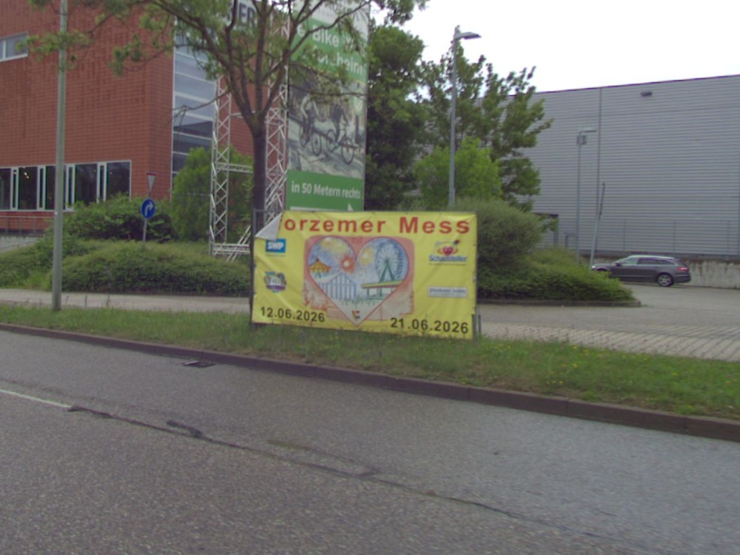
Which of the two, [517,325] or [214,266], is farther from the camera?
[214,266]

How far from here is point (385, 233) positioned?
10667mm

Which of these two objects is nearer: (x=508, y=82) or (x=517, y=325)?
(x=517, y=325)

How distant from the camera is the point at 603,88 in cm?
5150

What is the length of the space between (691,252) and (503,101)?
2230 centimetres

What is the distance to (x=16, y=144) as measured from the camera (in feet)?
126

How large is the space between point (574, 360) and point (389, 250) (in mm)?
2987

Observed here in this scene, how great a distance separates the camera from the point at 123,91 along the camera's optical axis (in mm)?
34254

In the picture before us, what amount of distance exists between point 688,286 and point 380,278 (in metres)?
37.8

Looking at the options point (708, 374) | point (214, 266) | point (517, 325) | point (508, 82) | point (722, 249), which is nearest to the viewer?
point (708, 374)

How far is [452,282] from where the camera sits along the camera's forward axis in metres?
10.4

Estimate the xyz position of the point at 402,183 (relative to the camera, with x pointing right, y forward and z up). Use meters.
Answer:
(1.29, 30.06, 3.77)

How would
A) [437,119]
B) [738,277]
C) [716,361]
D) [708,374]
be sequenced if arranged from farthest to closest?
[738,277] → [437,119] → [716,361] → [708,374]

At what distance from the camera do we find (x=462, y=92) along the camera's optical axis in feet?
107

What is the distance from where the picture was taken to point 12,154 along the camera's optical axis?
126 ft

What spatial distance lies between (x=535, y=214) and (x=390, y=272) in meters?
10.3

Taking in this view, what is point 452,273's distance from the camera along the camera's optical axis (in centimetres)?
1042

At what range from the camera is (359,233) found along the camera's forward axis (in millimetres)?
10757

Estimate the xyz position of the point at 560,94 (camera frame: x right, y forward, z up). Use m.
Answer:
(13.04, 52.63, 12.51)

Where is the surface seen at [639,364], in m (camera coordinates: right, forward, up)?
(2.94, 8.77, -0.92)

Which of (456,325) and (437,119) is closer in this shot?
(456,325)

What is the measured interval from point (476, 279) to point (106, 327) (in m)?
6.24

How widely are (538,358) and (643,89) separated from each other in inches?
1817
